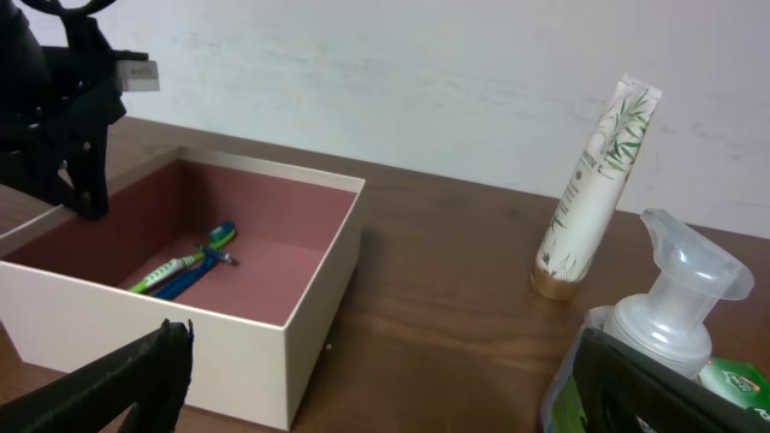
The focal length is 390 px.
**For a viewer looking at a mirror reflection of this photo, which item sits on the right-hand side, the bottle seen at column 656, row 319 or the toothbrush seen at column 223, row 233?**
the toothbrush

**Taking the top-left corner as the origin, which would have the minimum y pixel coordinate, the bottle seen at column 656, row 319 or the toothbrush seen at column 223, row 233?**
the toothbrush

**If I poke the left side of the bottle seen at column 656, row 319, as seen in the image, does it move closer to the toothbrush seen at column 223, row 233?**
no

